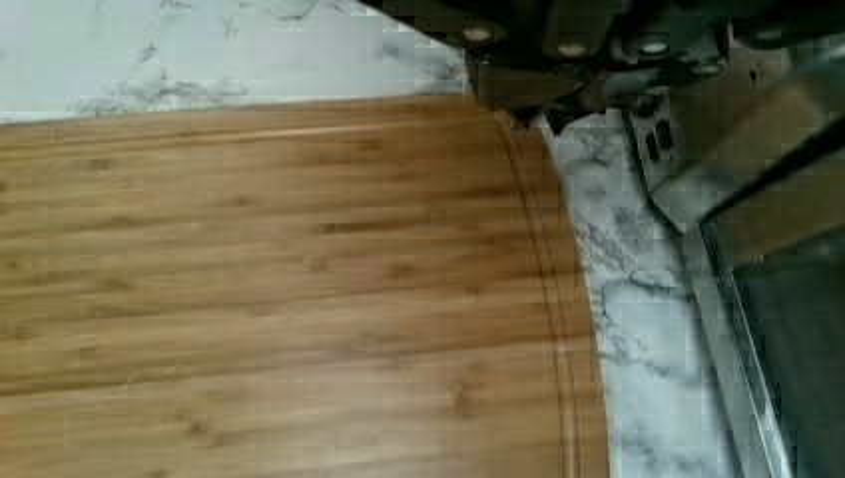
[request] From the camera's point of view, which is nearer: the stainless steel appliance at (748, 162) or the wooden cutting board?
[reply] the stainless steel appliance
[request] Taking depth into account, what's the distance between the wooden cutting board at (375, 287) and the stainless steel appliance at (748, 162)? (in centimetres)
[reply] about 20.2cm
